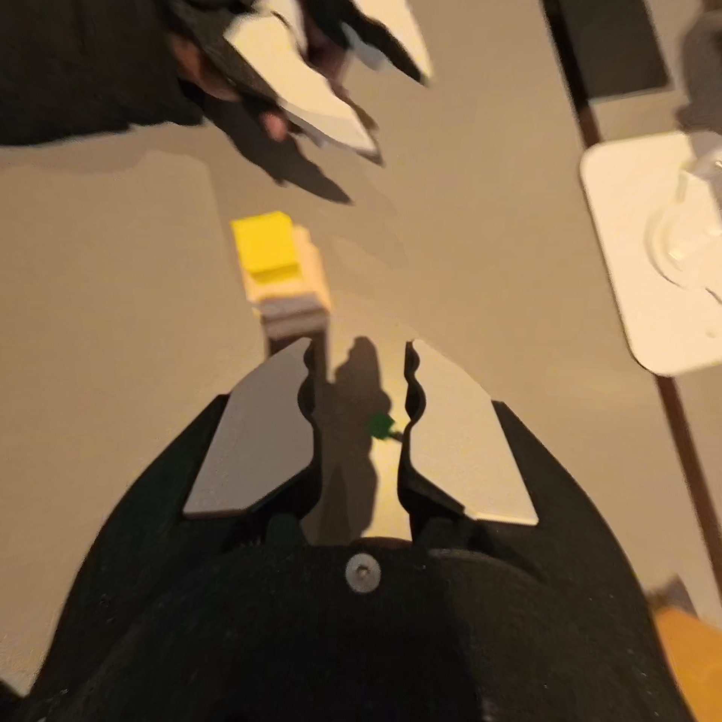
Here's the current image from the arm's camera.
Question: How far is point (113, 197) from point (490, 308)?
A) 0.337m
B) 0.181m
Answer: A

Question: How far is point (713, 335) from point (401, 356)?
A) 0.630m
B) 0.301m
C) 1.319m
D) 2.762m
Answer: B

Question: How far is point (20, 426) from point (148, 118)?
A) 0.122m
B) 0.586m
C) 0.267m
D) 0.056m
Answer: C

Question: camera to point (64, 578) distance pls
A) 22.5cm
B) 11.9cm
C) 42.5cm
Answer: A

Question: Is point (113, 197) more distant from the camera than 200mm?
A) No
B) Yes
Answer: B

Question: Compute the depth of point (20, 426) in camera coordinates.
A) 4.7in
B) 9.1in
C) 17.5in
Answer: B

